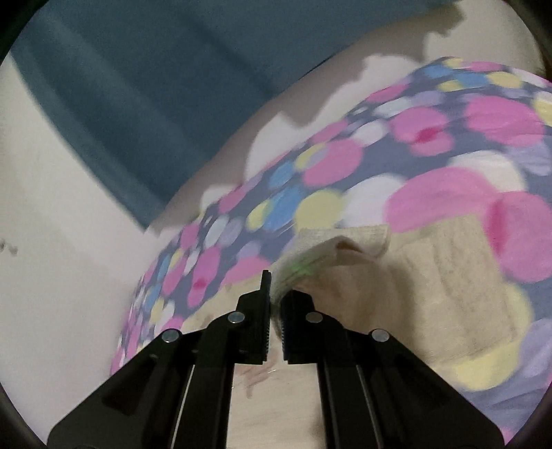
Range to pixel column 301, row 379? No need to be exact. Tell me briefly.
Looks like 0.19 meters.
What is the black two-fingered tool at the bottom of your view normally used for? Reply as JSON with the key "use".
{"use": "gripping and holding objects"}
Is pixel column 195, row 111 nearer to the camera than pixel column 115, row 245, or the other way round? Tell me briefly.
Pixel column 195, row 111, by the look of it.
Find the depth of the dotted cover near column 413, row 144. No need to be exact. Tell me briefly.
Depth: 0.29 meters.
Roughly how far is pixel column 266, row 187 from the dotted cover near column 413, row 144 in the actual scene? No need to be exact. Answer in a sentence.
My estimate is 0.38 meters.
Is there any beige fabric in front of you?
Yes, there is.
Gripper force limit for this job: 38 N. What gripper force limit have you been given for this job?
38 N
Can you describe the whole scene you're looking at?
My black gripper is reaching down over a crumpled beige cloth, with part of the fabric bunched up at the fingertips. The cloth lies on a purple-grey cover patterned with pink, yellow, white and blue dots. A plain dark blue panel or piece of fabric and some pale surfaces are in the blurry background.
